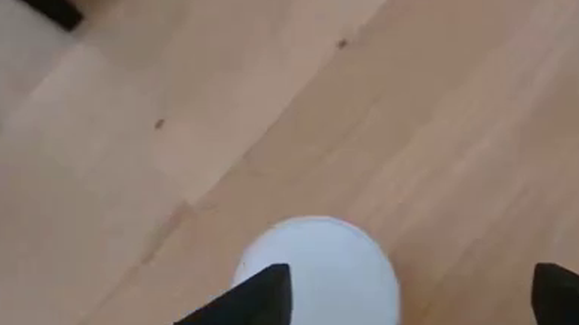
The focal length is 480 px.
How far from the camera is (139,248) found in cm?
20.8

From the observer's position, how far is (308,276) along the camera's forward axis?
12.3cm

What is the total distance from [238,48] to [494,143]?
11.4 cm

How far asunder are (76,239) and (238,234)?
0.069 meters

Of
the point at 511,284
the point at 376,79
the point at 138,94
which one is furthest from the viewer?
the point at 138,94

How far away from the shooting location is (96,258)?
0.211 meters

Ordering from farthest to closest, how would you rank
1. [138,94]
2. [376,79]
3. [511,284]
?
[138,94], [376,79], [511,284]

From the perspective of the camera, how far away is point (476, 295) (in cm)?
17.2

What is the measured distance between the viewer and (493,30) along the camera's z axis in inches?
7.50

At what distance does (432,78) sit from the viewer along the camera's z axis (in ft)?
0.632

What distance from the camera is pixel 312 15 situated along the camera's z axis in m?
0.210

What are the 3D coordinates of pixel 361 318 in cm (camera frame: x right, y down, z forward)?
(1.8, 4.0, 11.9)

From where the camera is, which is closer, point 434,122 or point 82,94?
point 434,122

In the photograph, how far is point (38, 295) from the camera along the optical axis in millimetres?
214

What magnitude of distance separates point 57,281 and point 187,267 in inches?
2.22

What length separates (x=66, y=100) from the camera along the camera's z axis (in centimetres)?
22.9

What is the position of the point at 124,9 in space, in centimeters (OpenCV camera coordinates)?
(-7.1, -6.7, 23.1)

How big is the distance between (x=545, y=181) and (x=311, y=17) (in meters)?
0.117

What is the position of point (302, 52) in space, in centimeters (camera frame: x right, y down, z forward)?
(0.6, -4.5, 20.8)

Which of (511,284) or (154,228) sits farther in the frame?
(154,228)

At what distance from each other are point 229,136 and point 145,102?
4.1cm

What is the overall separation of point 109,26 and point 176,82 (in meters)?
0.042
